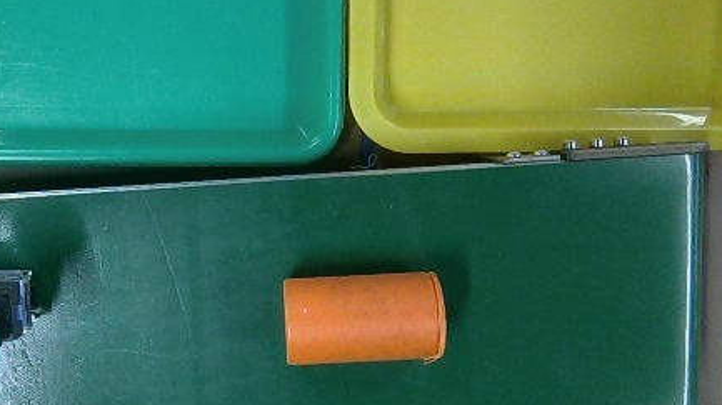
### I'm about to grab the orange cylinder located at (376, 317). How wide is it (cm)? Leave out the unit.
4.4

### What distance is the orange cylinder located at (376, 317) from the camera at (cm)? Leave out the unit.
39.9

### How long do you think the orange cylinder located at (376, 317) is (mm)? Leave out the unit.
82

